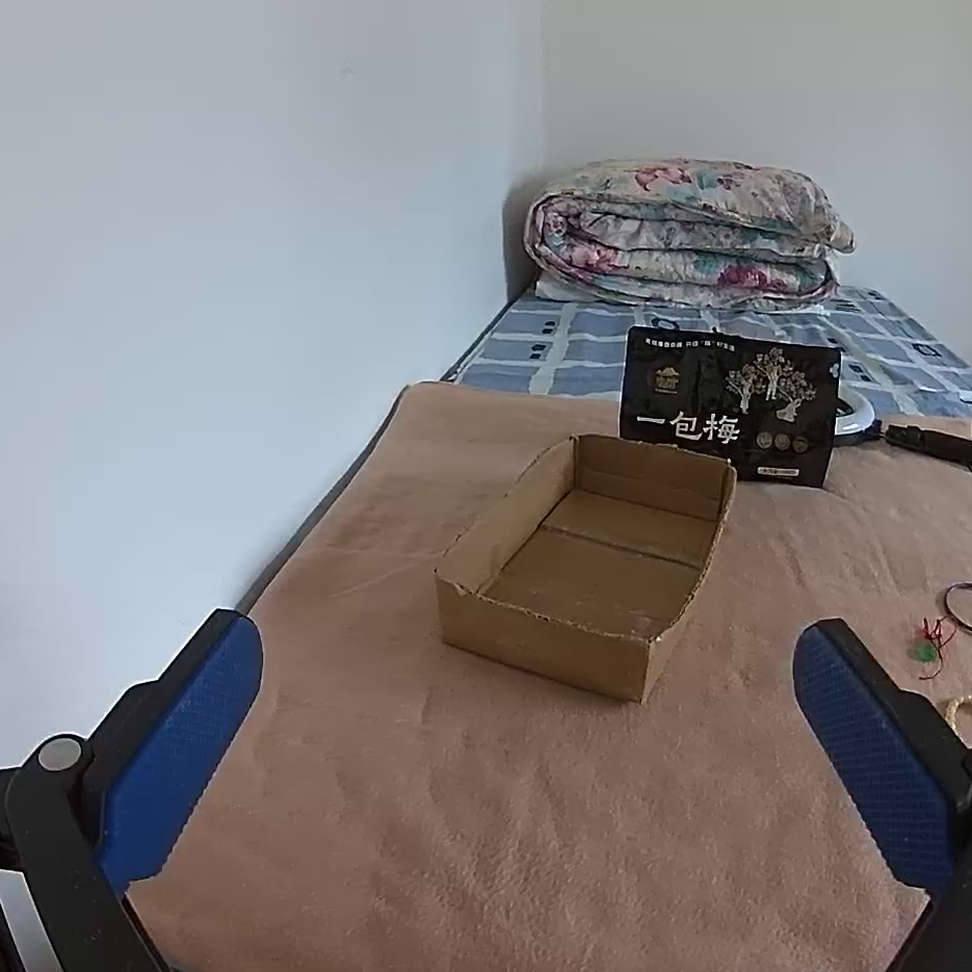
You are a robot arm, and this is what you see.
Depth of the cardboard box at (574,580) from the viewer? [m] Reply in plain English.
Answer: Looking through the camera, the cardboard box at (574,580) is about 0.514 meters away.
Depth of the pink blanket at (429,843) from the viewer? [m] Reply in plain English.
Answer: Looking through the camera, the pink blanket at (429,843) is about 0.305 meters away.
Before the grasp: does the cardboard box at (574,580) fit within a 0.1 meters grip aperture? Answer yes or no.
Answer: No.
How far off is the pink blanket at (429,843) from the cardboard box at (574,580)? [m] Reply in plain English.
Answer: The distance from the cardboard box at (574,580) to the pink blanket at (429,843) is 0.255 meters.
